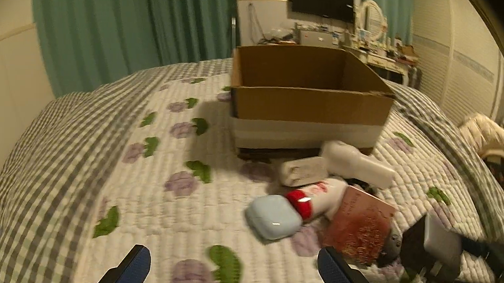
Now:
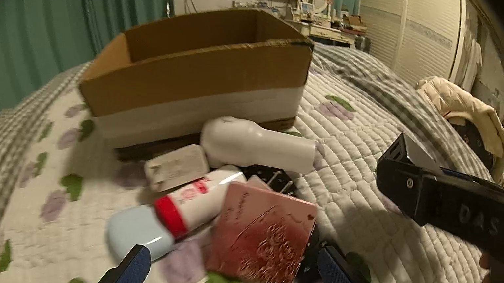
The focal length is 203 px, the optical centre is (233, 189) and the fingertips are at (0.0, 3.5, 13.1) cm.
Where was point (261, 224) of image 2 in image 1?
[363, 216]
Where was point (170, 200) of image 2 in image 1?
[303, 193]
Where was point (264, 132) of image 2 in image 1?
[363, 156]
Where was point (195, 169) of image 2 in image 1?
[318, 174]
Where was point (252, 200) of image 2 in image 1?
[360, 199]
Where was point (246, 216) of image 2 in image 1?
[355, 209]
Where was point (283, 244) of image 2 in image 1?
[375, 232]
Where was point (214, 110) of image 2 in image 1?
[330, 134]
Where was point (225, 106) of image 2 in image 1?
[337, 132]
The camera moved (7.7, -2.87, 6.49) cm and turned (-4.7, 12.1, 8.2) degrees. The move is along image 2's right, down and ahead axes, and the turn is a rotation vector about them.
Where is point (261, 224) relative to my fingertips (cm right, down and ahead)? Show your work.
In image 1: (363, 216)
Lens distortion: too large to triangulate
Estimated depth ≈ 13.8 cm
Right of the camera = (x - centre x) * depth / focal length = (261 - 233) * 13.8 / 203 = 1.9 cm
Down from the camera = (y - centre y) * depth / focal length = (224 - 189) * 13.8 / 203 = 2.4 cm
From the fingertips = (right, down, depth) - fingertips = (1.9, 2.4, 13.8) - (0.0, 3.5, 13.1) = (1.9, -1.1, 0.7) cm
Between the fingers? maybe
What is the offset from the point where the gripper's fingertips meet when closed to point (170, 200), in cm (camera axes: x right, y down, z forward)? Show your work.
In image 1: (303, 193)
Lens distortion: small
Without the rotation = (303, 193) rotated by (4.7, -12.1, -8.2) degrees = (257, 170)
Shift in x = 257 - 170 = 87 px
Pixels from centre = 257 - 233 = 24 px
Depth = (focal length * move right - pixels from centre * move ahead) / shift = (203 * 7.7 - 24 * 6.49) / 87 = (1563.1 - 155.76) / 87 = 1407.34 / 87 = 16.2 cm
Right of the camera ≈ -5.2 cm
Down from the camera ≈ 0.9 cm
From the fingertips = (right, down, depth) - fingertips = (-5.2, 0.9, 16.2) - (0.0, 3.5, 13.1) = (-5.2, -2.6, 3.1) cm
Between the fingers? no
